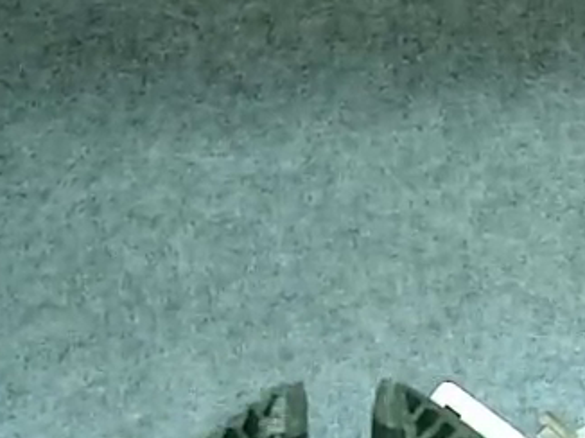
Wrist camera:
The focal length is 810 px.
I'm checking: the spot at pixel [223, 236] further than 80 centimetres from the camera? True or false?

False

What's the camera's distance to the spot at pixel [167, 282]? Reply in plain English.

I'd estimate 32.0 centimetres.

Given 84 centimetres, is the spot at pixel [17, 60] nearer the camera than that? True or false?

True

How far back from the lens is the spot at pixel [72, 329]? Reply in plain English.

That's 31.6 centimetres.

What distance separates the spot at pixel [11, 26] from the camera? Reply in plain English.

The spot at pixel [11, 26] sits about 35.6 centimetres away.

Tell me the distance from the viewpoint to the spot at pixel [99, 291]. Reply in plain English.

Around 32.0 centimetres.

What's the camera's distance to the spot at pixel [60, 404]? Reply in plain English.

It's about 30.7 centimetres away.

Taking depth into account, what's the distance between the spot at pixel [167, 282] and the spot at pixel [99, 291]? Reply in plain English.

The distance is about 2.6 centimetres.

